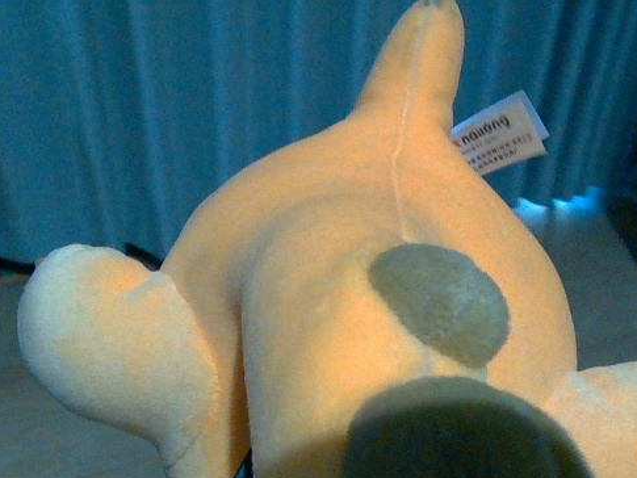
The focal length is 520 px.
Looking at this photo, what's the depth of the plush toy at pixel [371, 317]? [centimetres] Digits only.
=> 6.7
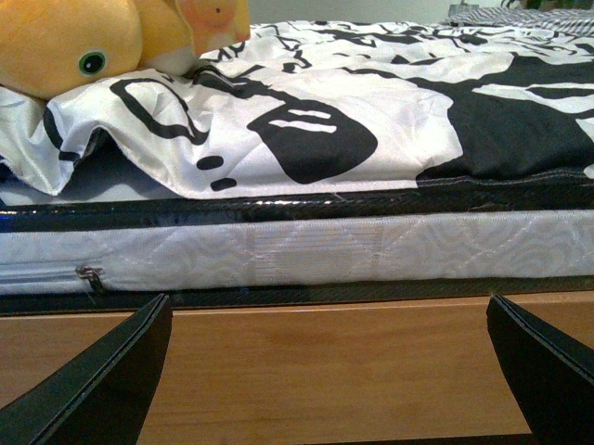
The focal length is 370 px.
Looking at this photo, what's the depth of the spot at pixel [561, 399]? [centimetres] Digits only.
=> 7.5
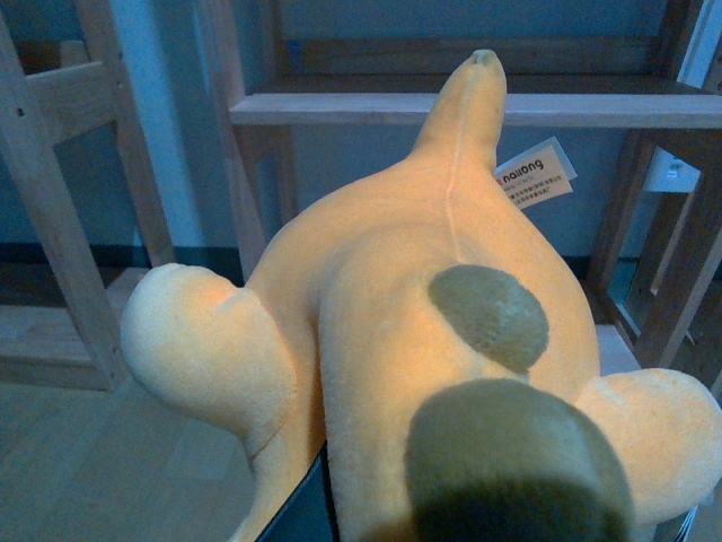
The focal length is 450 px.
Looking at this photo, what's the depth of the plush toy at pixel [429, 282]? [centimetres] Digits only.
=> 7.3
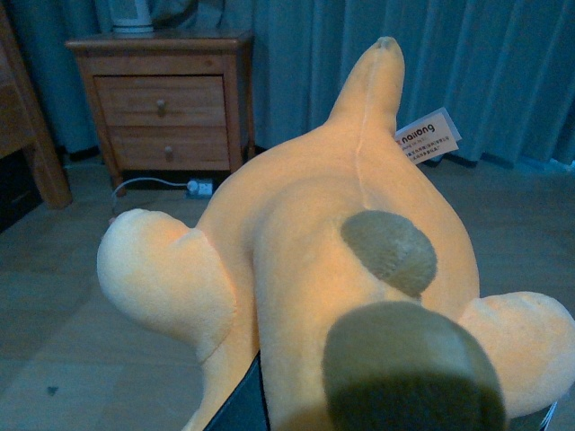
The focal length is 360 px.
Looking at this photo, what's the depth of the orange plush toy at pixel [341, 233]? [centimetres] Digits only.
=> 7.0
